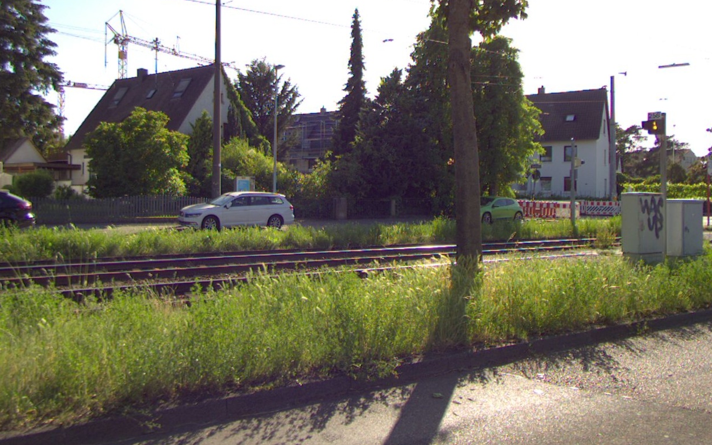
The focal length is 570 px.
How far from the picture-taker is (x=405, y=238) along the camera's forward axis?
54.4ft

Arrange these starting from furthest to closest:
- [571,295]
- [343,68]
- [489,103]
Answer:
[343,68], [489,103], [571,295]

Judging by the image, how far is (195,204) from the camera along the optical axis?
68.4ft

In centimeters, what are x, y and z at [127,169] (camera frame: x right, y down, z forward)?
(-1016, -223, 2423)

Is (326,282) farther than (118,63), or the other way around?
(118,63)

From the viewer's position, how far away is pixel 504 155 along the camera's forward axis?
114 ft

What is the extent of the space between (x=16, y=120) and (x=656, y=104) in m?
44.5

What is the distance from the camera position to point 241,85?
47.9 meters

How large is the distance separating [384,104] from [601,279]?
28548 mm

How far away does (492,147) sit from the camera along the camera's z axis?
115ft

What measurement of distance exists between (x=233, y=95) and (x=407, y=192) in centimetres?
1528

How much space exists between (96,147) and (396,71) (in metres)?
18.8

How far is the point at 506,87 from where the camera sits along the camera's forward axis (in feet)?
112

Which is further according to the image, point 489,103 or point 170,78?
point 170,78

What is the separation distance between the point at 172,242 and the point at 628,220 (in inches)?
363

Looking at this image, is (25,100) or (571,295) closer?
(571,295)

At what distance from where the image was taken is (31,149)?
4082 cm

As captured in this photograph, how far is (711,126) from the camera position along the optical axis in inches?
2596

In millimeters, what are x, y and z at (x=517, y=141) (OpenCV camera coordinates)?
(9343, -4599, 34342)

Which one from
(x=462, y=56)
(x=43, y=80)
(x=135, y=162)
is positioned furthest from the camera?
(x=43, y=80)

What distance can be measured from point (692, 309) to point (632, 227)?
2.80 metres

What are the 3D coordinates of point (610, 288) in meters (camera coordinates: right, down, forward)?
(2.81, 0.69, 6.74)

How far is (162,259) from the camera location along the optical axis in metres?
11.5
